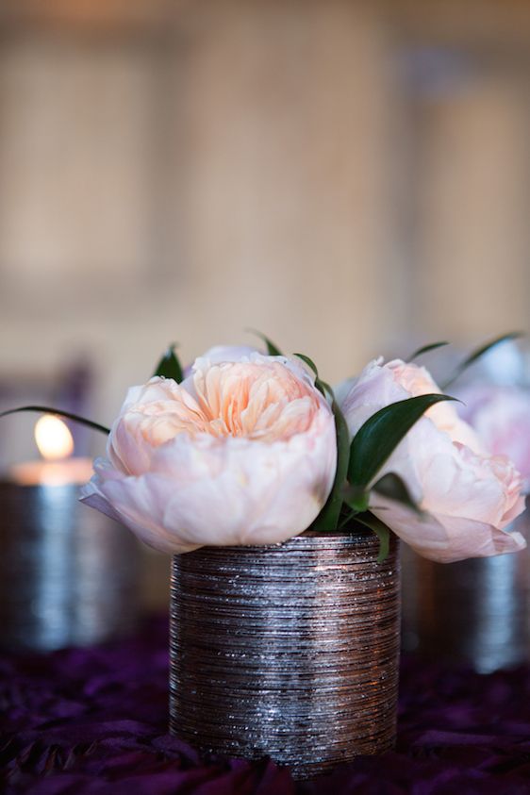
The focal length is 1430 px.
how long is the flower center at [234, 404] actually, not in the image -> about 2.4 inches
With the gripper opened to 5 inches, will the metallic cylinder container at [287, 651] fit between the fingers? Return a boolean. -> true
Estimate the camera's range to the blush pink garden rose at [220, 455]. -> about 18.4 inches
